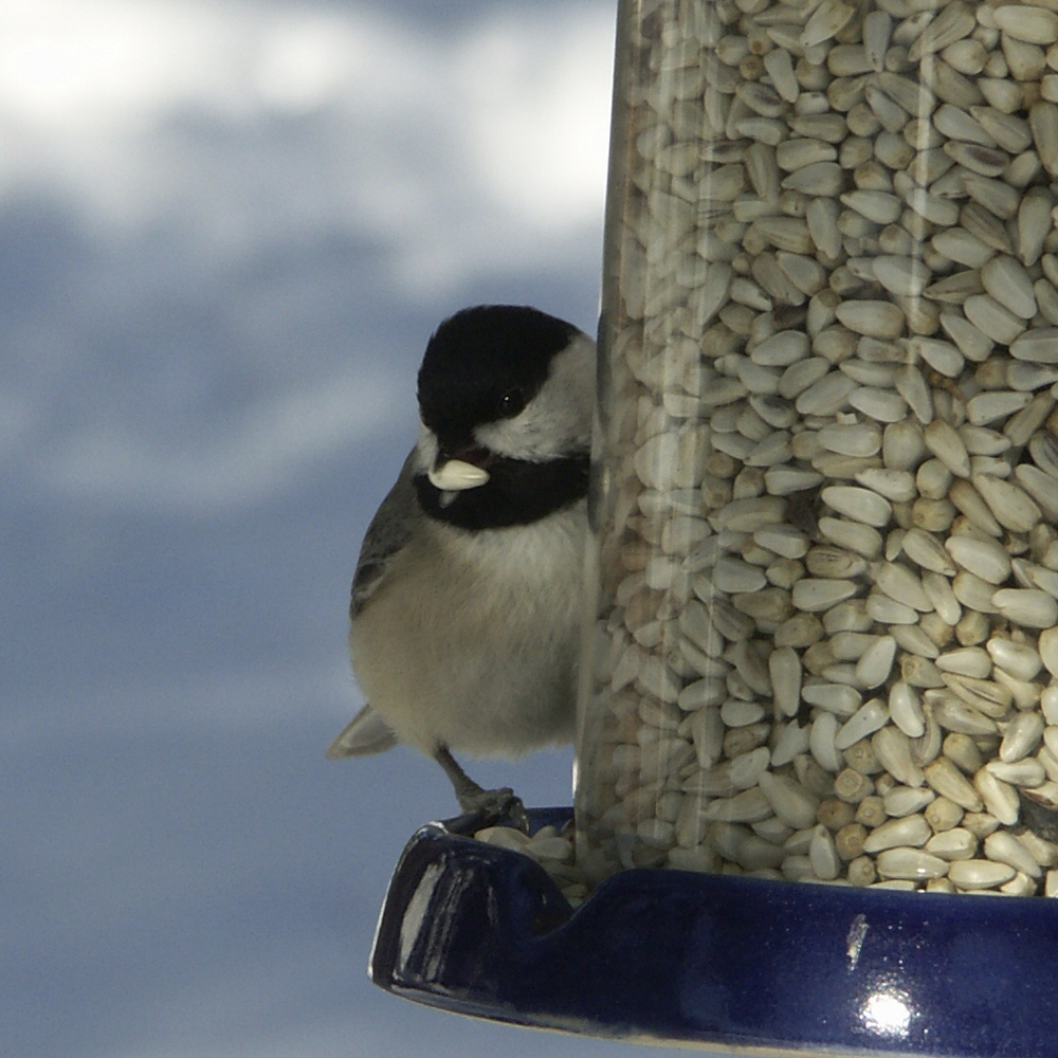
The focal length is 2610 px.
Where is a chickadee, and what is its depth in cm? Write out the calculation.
Location: (479, 554)
Edge pixels: (462, 808), (522, 309)
Apparent span = sqrt((522 - 462)**2 + (808 - 309)**2) = 503 px
Physical span ~ 7.6 cm
Distance from the camera = focal length * physical span / apparent span = 2610 * 7.6 / 503 = 39.4 cm
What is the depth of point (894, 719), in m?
0.313
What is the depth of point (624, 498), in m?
0.343
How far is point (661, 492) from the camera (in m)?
0.332
